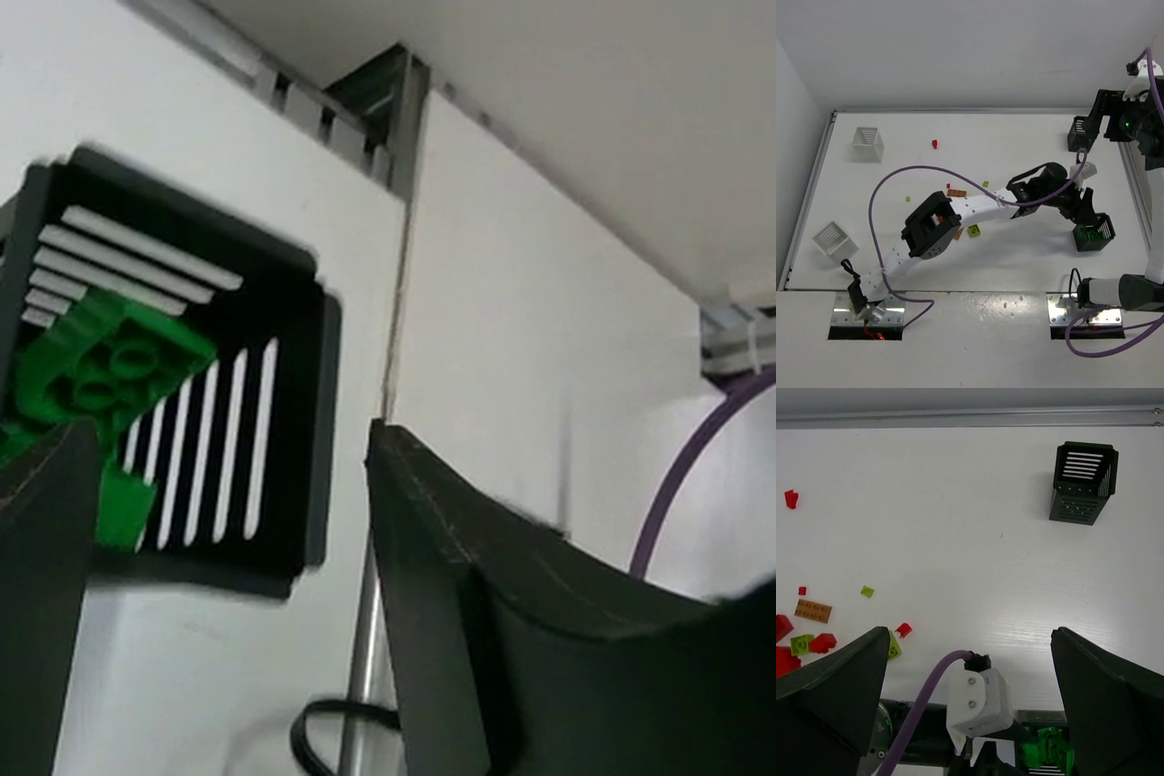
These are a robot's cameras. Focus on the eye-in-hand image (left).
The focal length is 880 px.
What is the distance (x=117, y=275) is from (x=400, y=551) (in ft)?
0.42

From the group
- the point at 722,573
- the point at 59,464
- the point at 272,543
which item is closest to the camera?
the point at 59,464

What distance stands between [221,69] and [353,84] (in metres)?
0.09

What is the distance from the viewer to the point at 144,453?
0.26 meters

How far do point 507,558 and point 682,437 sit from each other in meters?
0.51

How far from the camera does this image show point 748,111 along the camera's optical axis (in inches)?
17.93

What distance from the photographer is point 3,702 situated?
0.321 feet

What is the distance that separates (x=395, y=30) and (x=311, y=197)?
10.6cm

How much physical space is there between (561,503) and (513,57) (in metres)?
0.22

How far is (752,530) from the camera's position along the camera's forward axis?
61.0 centimetres

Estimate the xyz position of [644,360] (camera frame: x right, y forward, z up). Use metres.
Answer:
(0.151, 0.550, 0.017)

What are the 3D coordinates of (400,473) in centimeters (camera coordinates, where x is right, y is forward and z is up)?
(0.1, 11.9, -1.1)

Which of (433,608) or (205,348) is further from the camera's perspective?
(205,348)

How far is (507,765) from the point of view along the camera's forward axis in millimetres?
70

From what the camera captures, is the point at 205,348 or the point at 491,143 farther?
the point at 491,143

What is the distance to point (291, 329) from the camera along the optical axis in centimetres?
22.3

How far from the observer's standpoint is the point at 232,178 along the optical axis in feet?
1.13

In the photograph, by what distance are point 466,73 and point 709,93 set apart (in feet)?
0.39

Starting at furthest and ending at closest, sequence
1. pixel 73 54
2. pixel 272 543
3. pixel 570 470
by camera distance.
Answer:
1. pixel 570 470
2. pixel 73 54
3. pixel 272 543

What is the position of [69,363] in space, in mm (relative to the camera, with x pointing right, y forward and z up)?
(-83, 221, 6)

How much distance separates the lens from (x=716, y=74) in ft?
1.43

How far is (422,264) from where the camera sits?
41.2cm

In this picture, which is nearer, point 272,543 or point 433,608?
point 433,608
